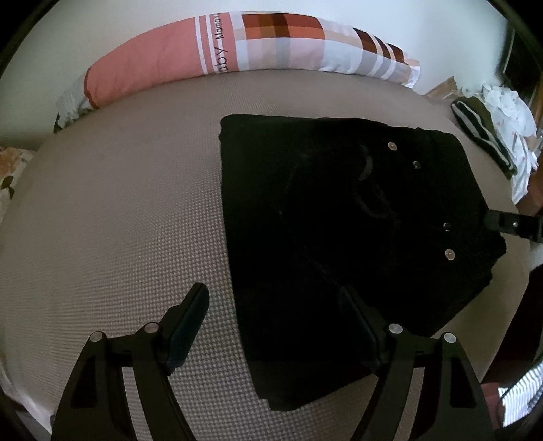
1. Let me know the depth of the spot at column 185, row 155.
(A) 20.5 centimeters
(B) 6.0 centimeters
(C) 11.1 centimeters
A
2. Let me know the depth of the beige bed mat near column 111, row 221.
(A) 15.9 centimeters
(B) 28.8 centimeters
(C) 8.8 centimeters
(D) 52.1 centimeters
A
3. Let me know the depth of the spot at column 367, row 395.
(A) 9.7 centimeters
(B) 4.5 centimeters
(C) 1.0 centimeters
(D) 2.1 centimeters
A
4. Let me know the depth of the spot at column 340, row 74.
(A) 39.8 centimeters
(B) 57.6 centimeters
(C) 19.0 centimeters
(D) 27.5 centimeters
A
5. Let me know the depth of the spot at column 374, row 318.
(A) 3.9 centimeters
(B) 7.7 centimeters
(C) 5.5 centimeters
B
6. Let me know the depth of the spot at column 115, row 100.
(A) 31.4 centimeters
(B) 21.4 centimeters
A
